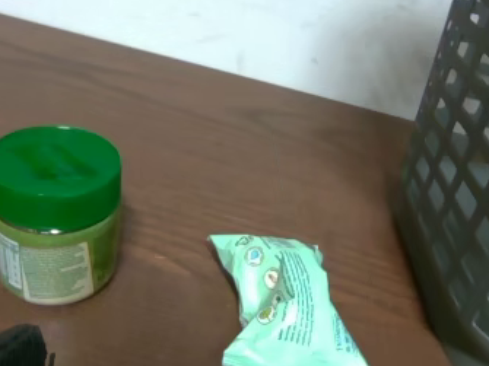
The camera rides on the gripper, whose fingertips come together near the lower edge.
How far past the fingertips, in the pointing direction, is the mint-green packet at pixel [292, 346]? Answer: about 10.9 centimeters
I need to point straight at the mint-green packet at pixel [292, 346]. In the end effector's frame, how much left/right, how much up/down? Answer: right by 0.9 centimeters / down by 10.7 centimeters
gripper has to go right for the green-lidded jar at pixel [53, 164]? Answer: no
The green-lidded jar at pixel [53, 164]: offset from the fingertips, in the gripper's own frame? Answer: left by 11.4 centimeters / down by 2.5 centimeters / forward by 15.2 centimeters
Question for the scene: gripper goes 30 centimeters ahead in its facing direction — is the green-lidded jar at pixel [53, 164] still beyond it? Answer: no
